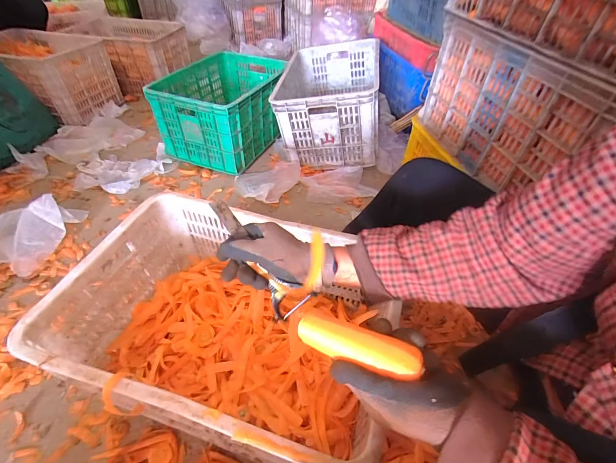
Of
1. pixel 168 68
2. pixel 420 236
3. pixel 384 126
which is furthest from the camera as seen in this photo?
pixel 168 68

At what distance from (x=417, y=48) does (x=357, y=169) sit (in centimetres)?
54.6

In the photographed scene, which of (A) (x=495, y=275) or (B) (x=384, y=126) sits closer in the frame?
(A) (x=495, y=275)

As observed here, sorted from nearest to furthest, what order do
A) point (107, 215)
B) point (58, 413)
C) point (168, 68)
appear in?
point (58, 413), point (107, 215), point (168, 68)

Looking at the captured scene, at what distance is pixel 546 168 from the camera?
1.750ft

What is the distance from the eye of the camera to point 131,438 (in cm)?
57.4

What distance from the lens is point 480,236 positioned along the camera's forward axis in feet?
1.03

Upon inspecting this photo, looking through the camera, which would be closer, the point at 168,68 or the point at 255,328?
the point at 255,328

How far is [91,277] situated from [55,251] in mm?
482

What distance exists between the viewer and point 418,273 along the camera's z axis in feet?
1.10

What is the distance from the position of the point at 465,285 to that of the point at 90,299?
1.931ft

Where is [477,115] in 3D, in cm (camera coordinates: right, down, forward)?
(36.9, -25.2, 66.6)

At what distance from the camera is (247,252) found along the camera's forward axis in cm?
38.4

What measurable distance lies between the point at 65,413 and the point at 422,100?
1382mm

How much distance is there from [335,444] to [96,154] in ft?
4.19

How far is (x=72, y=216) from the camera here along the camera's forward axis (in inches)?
37.26

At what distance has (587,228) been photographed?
250 millimetres

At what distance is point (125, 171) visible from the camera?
1.14m

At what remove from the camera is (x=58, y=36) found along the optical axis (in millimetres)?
1458

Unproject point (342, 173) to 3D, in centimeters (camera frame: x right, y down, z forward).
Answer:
(11.9, -20.1, 106.4)

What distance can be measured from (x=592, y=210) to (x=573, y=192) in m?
0.02

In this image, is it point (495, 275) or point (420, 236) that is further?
point (420, 236)

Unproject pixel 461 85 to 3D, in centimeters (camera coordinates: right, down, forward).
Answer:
(34.7, -33.0, 69.3)
